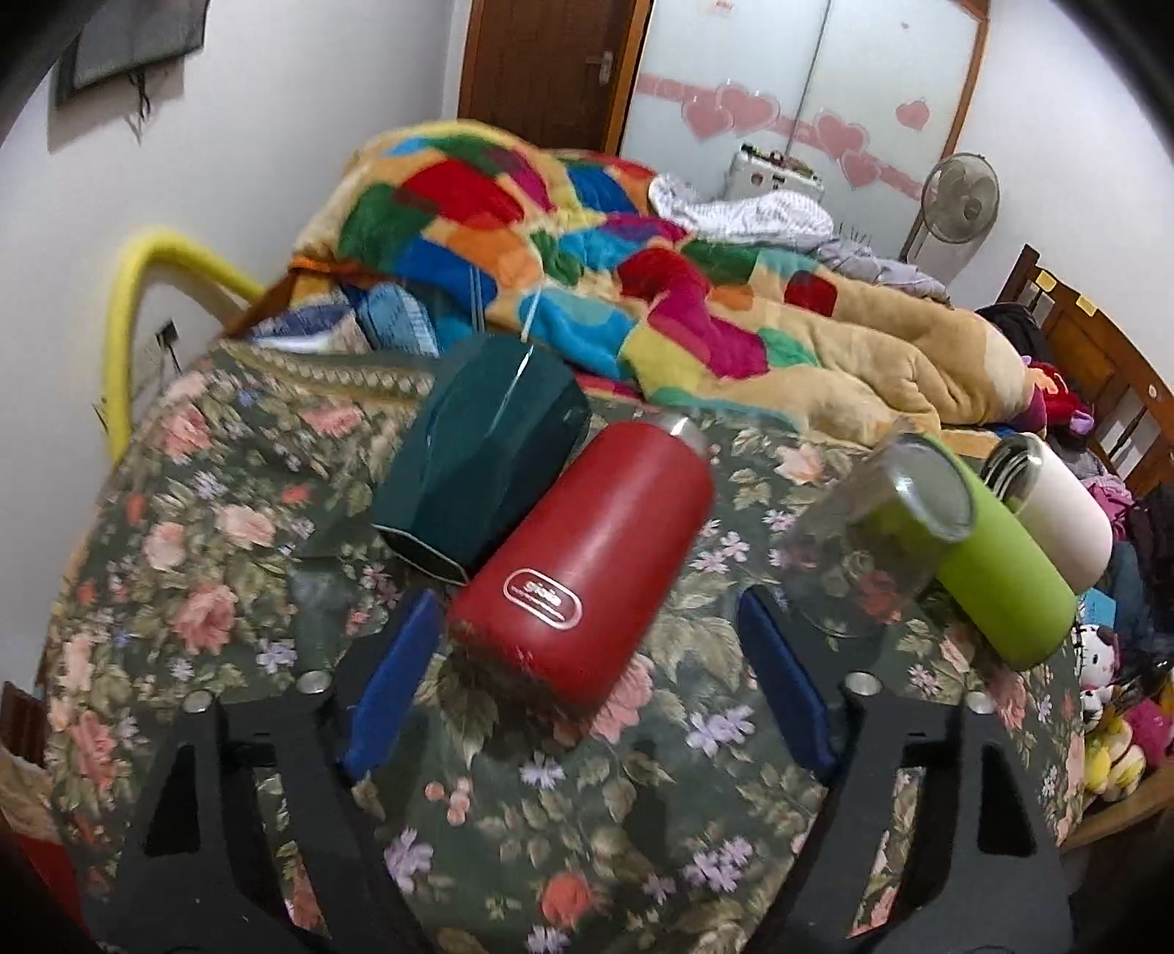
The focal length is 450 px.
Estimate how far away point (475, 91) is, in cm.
180.2
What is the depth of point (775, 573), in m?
0.206
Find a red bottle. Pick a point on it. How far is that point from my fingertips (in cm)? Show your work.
Where the fingertips would meet: pixel (588, 590), depth ≈ 13.1 cm
Red bottle: pixel (560, 607), depth ≈ 12.5 cm
Ahead = object depth - fingertip depth = 12.5 - 13.1 = -0.6 cm
Right of the fingertips ≈ -0.8 cm
Down from the fingertips ≈ 0.4 cm
Straight-line distance = sqrt(ahead^2 + right^2 + down^2) = sqrt((-0.6)^2 + (-0.8)^2 + 0.4^2) = 1.1 cm
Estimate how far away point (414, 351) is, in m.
0.412
